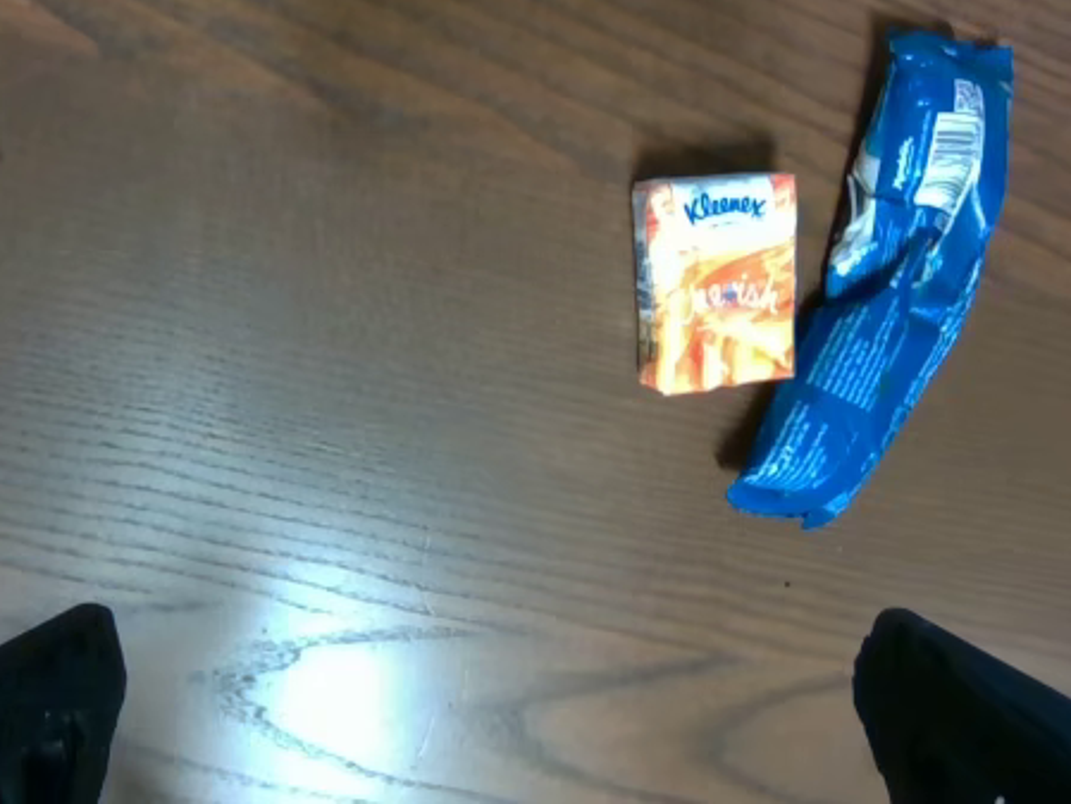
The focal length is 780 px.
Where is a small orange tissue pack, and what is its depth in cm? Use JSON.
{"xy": [714, 223], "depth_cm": 26.1}
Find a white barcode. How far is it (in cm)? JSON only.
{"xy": [952, 161], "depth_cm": 27.1}
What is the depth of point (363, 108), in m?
0.258
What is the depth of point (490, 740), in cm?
32.4
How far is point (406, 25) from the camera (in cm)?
25.5
